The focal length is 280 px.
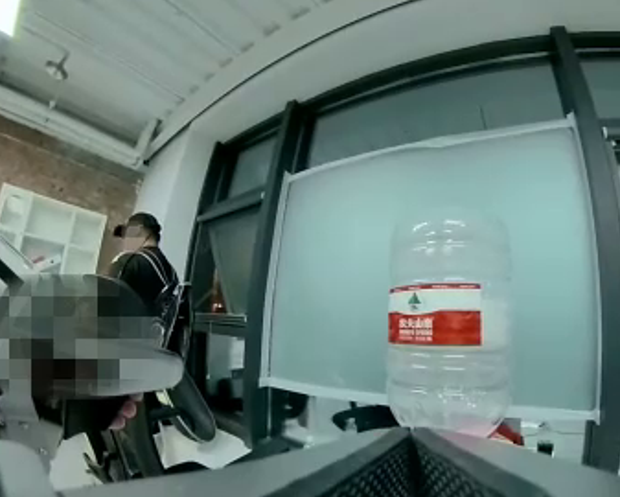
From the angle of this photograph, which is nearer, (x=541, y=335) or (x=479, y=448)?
(x=479, y=448)

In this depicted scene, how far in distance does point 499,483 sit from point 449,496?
2.3 centimetres

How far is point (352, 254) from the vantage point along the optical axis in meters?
1.307

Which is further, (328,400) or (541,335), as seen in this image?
(328,400)

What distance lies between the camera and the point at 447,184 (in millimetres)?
1071

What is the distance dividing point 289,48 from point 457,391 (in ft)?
6.237

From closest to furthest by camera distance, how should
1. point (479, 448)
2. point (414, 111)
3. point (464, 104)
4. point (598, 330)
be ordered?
point (479, 448)
point (598, 330)
point (464, 104)
point (414, 111)

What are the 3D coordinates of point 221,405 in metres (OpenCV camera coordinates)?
(-0.716, 1.112, 1.960)

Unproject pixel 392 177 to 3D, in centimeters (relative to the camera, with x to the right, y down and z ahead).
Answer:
(37.1, -34.2, 127.0)

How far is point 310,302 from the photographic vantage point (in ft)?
4.630

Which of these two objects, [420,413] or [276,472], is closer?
[276,472]

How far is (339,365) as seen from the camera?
1.215 metres

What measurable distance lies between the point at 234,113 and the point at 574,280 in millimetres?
2333

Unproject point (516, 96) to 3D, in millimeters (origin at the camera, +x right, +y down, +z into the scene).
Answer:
(903, -783, 1017)

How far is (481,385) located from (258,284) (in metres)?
1.375

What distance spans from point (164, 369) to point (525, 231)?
3.550 feet

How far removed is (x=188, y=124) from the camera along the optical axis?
2388 millimetres

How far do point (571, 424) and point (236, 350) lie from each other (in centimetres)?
195.0

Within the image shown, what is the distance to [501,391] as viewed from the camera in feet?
1.058

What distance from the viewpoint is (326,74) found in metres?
1.614

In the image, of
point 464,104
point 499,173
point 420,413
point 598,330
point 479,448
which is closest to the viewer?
point 479,448

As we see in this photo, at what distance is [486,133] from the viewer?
100.9 centimetres

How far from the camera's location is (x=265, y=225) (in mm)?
1660
